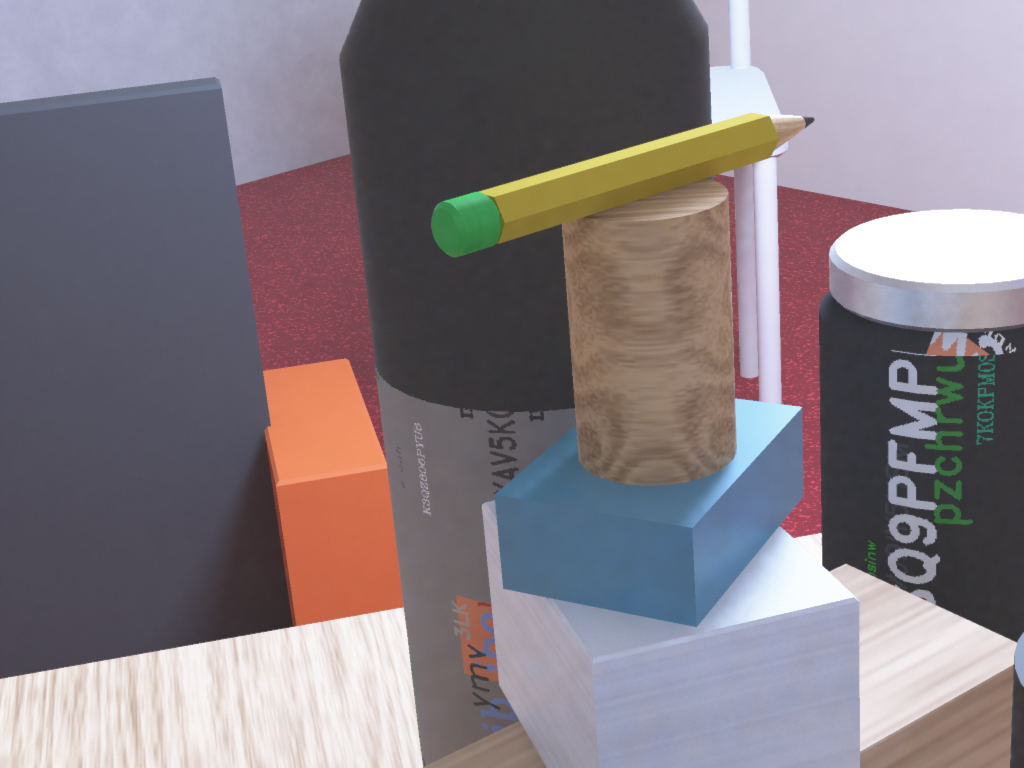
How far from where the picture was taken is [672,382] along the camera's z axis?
32.0cm

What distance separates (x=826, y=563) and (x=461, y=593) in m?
0.174

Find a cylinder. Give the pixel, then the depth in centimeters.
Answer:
[653, 336], 31.6 centimeters

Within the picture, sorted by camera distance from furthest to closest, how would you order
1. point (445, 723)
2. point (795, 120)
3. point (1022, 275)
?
point (1022, 275) > point (445, 723) > point (795, 120)

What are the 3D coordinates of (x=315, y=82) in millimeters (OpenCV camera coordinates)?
(-449, -689, 3856)

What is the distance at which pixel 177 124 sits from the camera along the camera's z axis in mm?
1677

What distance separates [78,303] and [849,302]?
1.333 m

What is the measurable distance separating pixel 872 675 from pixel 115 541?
1.524 m

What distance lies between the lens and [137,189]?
1.691 m

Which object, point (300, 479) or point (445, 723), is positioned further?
point (300, 479)

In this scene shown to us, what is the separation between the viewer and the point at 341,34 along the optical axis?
3.874m

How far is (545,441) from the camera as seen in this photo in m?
0.393

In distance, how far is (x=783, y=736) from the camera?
32.9 centimetres

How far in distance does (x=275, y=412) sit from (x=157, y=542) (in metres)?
0.189

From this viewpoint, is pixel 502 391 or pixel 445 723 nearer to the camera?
pixel 502 391

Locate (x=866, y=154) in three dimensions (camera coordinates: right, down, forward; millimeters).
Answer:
(681, -441, 3239)

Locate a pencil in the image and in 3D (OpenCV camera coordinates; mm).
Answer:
[607,181], at (18, -37, 310)

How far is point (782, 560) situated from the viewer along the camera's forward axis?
13.37 inches

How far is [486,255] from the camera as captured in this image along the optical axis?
1.239ft
